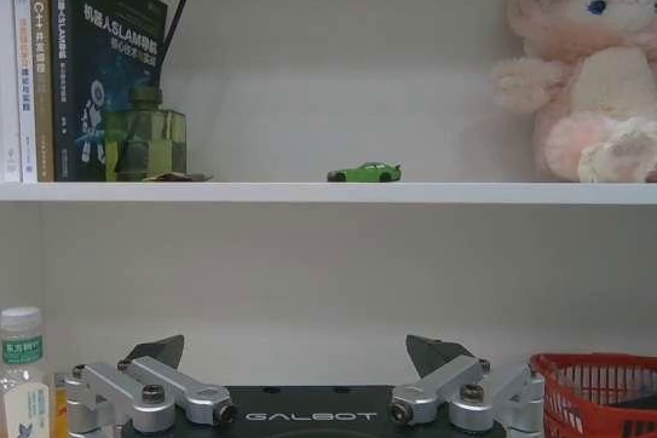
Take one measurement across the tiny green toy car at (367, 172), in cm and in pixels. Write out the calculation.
True size ≈ 7.9 cm
Edges: (329, 172), (401, 172)
Size in pixels = 401 - 329 = 72 px
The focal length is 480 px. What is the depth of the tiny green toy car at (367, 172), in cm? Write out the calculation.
Depth = focal length · true size / size in pixels = 480 · 7.9 / 72 = 52.7 cm
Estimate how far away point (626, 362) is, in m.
0.643
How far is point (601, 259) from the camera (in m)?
0.648
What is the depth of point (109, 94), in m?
0.583
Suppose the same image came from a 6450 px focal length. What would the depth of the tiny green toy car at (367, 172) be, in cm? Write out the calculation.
Depth = focal length · true size / size in pixels = 6450 · 7.9 / 72 = 707.7 cm
